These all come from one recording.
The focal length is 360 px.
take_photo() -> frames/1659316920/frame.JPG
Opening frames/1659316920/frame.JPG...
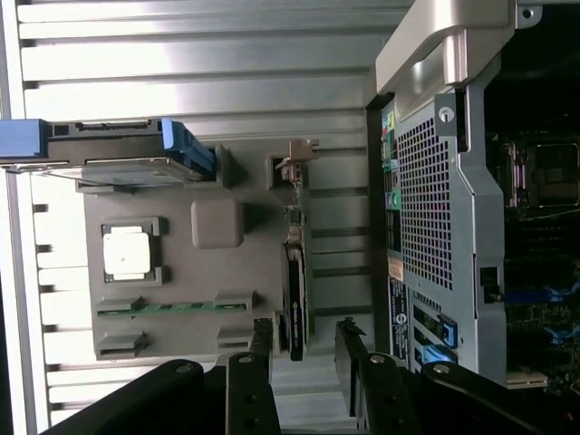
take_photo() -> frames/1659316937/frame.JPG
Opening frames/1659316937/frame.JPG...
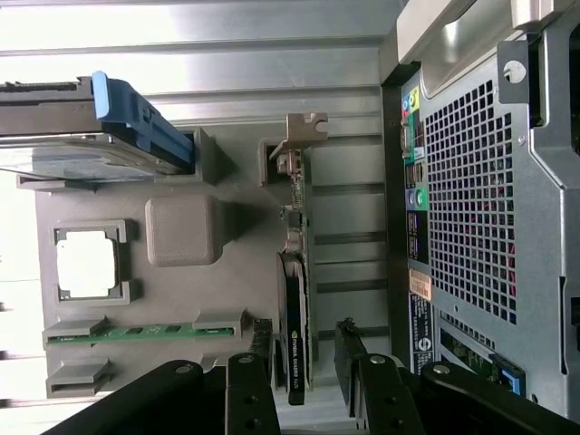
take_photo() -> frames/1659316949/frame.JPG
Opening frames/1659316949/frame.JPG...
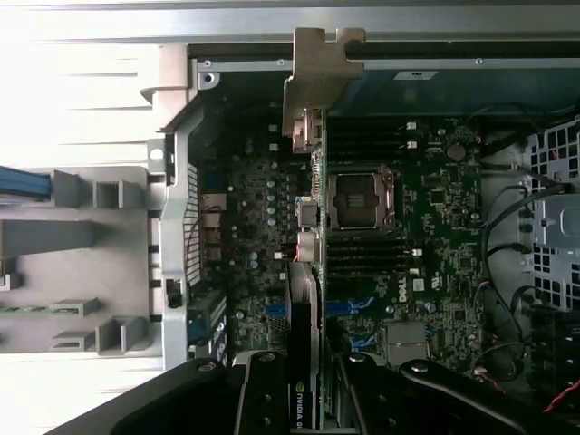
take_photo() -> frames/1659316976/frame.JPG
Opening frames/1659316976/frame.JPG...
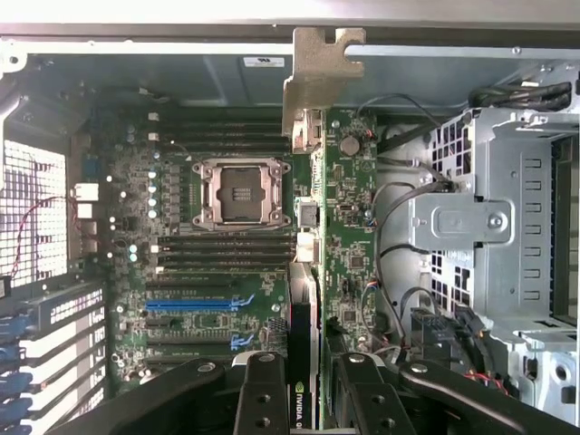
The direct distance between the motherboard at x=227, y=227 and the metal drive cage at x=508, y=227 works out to 26 centimeters.
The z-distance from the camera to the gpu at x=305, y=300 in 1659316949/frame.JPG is 14 centimeters.
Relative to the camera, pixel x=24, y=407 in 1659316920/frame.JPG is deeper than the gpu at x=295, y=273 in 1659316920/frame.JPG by 8 centimeters.
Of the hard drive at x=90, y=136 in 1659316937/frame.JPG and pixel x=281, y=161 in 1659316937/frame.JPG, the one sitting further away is pixel x=281, y=161 in 1659316937/frame.JPG.
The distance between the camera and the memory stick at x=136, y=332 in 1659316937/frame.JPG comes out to 27 centimeters.
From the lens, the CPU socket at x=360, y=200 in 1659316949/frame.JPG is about 39 centimeters away.
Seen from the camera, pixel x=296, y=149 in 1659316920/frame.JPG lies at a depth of 23 centimeters.
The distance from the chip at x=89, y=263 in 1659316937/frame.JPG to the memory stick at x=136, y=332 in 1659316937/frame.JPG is 6 centimeters.
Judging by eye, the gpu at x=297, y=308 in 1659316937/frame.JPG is 21 centimeters from the camera.
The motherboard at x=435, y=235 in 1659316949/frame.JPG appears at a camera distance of 39 centimeters.
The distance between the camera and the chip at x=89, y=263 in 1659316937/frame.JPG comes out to 26 centimeters.
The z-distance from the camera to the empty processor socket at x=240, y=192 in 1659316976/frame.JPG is 37 centimeters.
